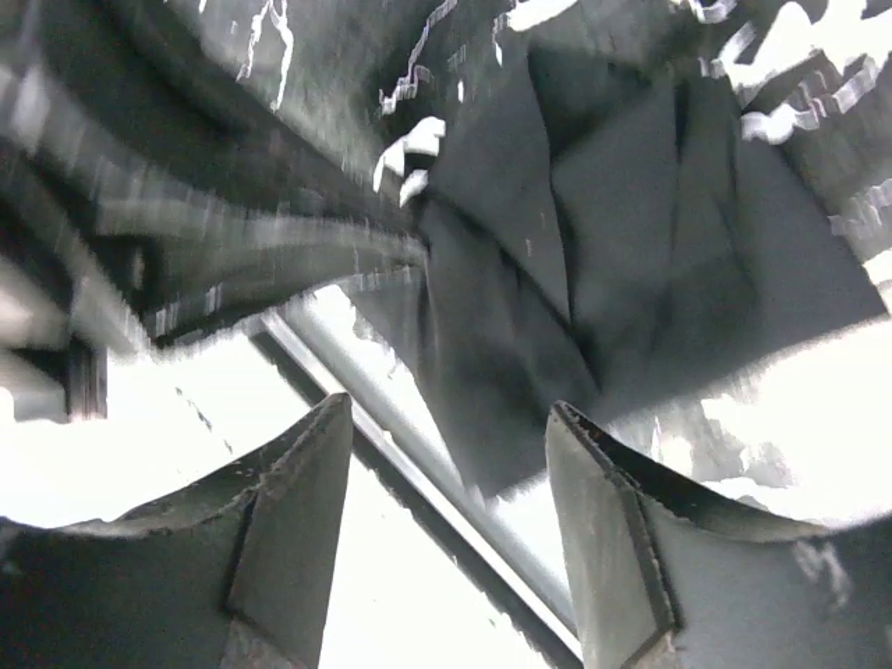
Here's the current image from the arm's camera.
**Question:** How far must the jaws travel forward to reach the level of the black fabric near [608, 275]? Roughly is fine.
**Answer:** Estimated 3 cm.

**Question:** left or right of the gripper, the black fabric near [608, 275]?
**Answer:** Should be right.

